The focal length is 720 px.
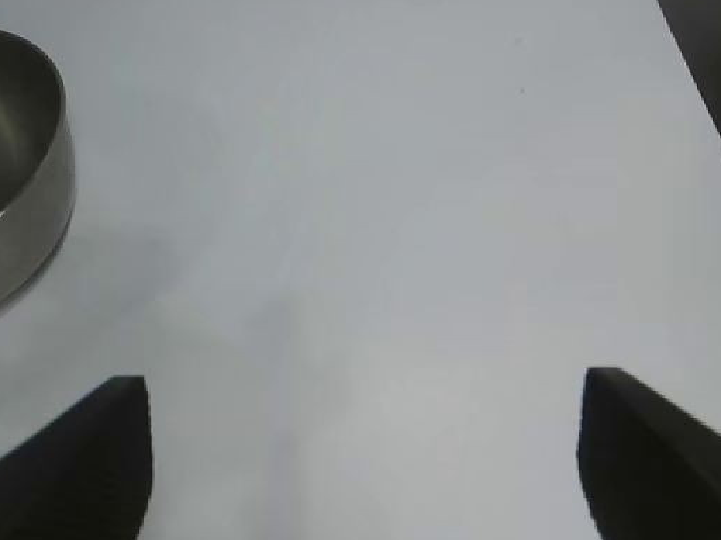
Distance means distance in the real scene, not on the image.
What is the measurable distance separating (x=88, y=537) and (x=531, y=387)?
0.302 metres

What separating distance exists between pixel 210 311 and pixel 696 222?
29.0cm

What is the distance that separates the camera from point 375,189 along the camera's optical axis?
1.518 ft

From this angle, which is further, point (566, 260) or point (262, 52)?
point (262, 52)

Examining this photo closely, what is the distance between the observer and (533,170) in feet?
1.535

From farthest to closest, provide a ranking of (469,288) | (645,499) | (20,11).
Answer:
(20,11) > (469,288) > (645,499)

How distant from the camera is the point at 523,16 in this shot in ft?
1.880

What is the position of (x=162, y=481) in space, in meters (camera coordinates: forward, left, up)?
(0.344, 0.093, -0.099)

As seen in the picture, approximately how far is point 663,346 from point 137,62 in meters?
0.421

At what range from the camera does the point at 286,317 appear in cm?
40.2

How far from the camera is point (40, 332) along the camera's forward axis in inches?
15.63

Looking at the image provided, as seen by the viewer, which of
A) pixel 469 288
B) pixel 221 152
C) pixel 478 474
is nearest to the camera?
pixel 478 474

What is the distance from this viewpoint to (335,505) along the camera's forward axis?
33.7 centimetres

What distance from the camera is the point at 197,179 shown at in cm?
47.1

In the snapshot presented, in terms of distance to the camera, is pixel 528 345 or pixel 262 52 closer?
pixel 528 345

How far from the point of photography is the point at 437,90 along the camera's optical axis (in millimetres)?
521

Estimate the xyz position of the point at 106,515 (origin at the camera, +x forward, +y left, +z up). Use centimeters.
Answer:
(10.4, 3.6, -3.5)

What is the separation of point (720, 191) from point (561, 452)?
21.0cm

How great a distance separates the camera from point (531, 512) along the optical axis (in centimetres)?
33.4

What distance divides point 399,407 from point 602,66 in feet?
1.032

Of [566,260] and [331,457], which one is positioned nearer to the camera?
[331,457]

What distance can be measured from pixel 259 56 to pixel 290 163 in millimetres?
125

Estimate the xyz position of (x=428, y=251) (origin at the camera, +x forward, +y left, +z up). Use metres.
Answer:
(0.430, -0.041, 0.011)
